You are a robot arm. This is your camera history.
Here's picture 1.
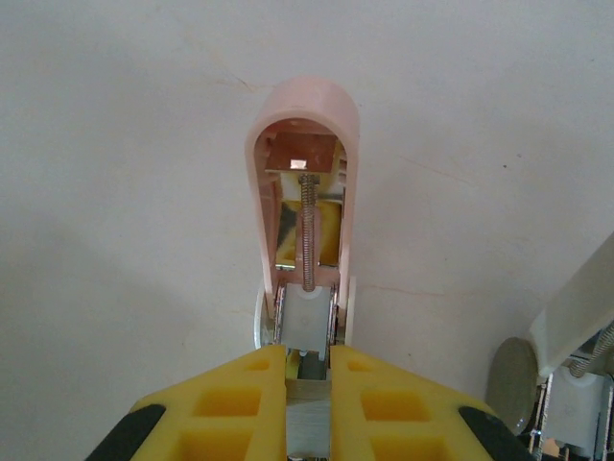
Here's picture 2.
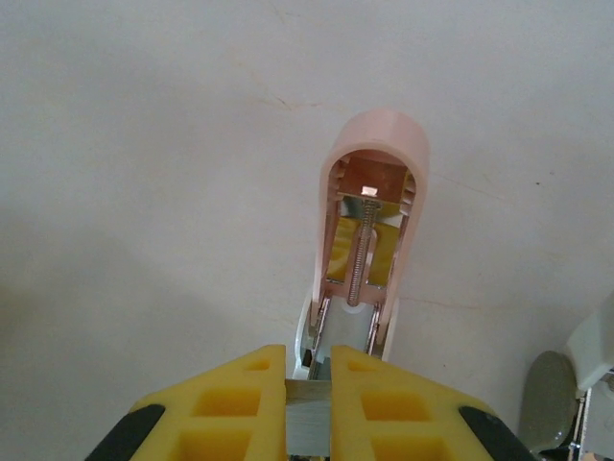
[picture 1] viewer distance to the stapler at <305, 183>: 8.4 centimetres
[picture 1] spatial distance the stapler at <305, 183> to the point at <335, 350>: 3.9 centimetres
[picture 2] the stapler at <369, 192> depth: 9.2 centimetres
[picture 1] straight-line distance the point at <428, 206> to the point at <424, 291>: 3.0 centimetres
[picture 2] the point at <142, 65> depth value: 18.0 centimetres
